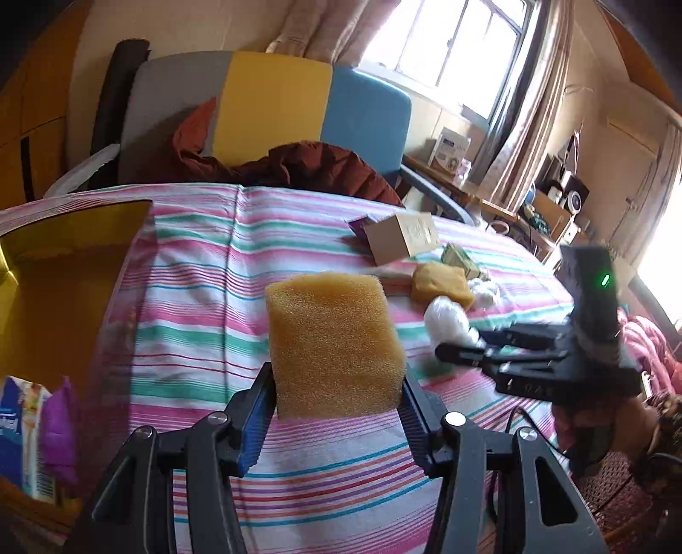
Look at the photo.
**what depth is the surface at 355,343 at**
0.103 meters.

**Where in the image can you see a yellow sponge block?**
333,341

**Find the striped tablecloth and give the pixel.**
192,277

